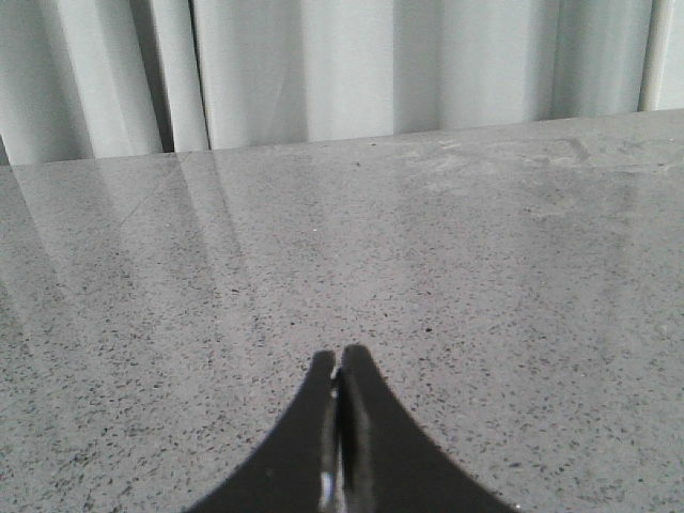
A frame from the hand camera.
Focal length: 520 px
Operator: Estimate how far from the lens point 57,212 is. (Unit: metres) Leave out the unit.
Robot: 0.501
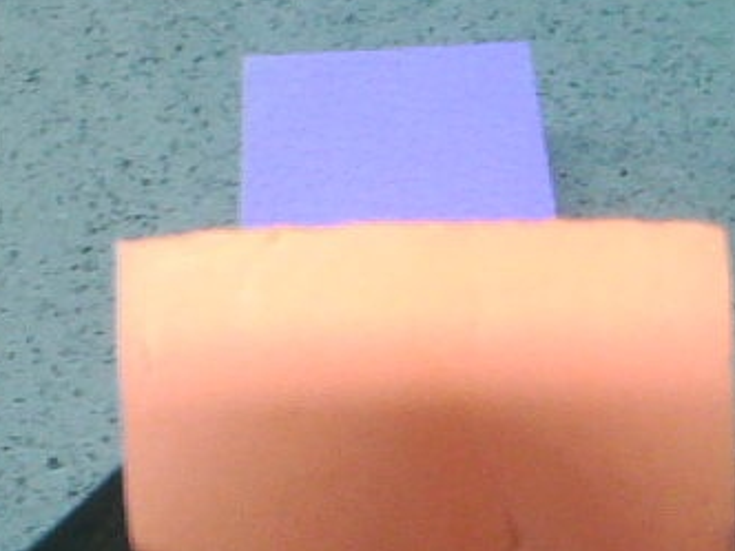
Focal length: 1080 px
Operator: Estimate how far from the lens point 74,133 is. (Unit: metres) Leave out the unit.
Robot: 0.297
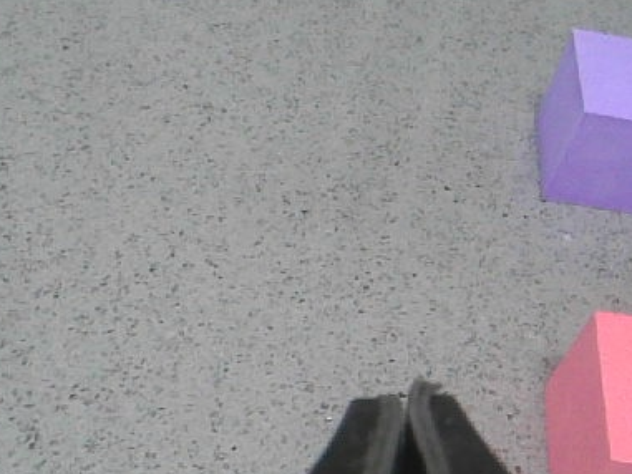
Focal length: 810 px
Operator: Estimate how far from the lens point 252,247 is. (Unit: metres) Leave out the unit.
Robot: 0.365
